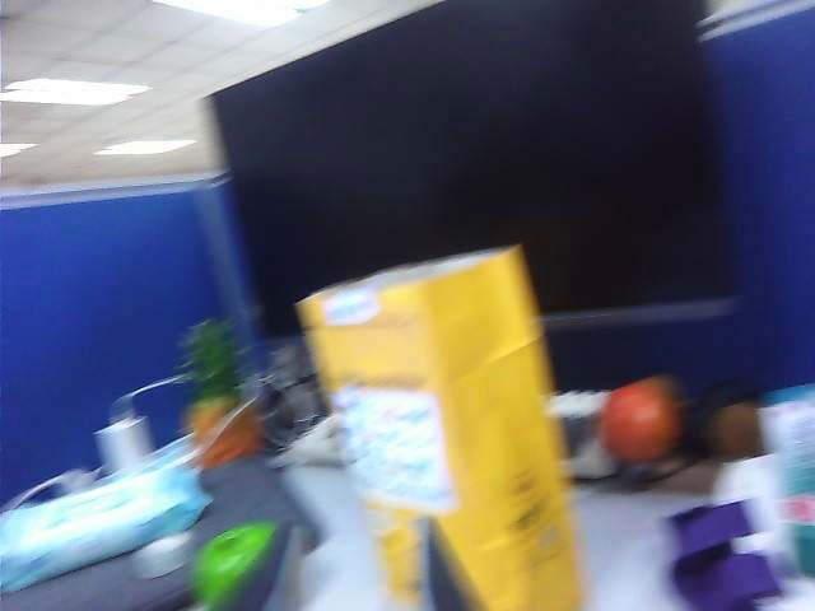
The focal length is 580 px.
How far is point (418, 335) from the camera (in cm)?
37.4
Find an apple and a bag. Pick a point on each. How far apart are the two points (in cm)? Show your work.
Apple: at (236, 560), depth ≈ 50.0 cm
Bag: at (446, 421), depth ≈ 38.4 cm
Gap across the image ≈ 22.5 cm
Depth gap = 50.0 − 38.4 = 11.6 cm
Straight-line distance = √(gap across the image² + depth gap²) = √(22.5² + 11.6²) = 25.3 cm
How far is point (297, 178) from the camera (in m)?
0.76
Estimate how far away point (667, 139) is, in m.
0.54
